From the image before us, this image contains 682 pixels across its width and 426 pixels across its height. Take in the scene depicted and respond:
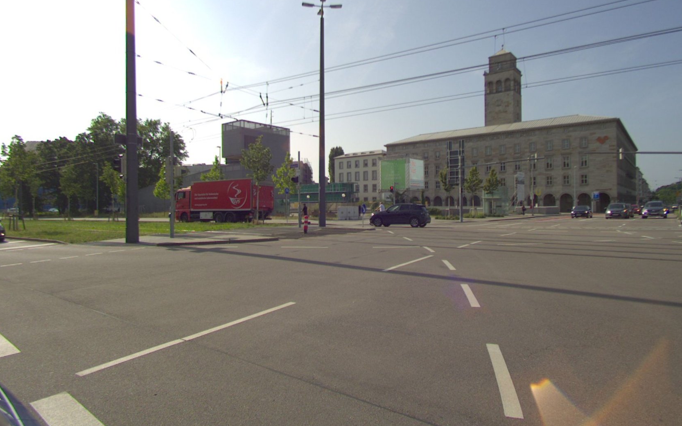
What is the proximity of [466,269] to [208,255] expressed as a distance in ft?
23.5

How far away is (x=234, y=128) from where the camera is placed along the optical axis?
188ft

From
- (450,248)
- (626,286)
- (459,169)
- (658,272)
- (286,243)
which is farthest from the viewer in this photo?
(459,169)

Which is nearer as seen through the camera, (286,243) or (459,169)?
(286,243)

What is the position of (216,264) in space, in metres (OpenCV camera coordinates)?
(-3.07, 1.24, 10.06)

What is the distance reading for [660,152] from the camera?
32.5 metres

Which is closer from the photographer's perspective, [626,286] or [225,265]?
[626,286]

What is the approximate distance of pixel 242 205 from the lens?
107 feet

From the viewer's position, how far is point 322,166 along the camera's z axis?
26.5 metres

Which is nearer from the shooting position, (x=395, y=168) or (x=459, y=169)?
(x=459, y=169)

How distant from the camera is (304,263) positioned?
9.80 m

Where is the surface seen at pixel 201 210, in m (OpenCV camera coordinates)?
(-12.07, -0.20, 35.12)

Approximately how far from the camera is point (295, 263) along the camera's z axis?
9.99 meters

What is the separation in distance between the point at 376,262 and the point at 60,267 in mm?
8040

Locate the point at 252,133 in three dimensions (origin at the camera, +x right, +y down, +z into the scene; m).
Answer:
(-12.71, -11.17, 58.19)

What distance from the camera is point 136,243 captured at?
1592 cm

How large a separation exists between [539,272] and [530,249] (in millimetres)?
4034

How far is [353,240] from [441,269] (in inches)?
297

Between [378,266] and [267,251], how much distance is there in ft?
14.4

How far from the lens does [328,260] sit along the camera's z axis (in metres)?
10.4

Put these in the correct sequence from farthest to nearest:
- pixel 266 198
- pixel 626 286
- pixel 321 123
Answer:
1. pixel 266 198
2. pixel 321 123
3. pixel 626 286

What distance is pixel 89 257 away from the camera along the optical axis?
39.1 feet

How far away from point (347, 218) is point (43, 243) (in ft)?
96.6
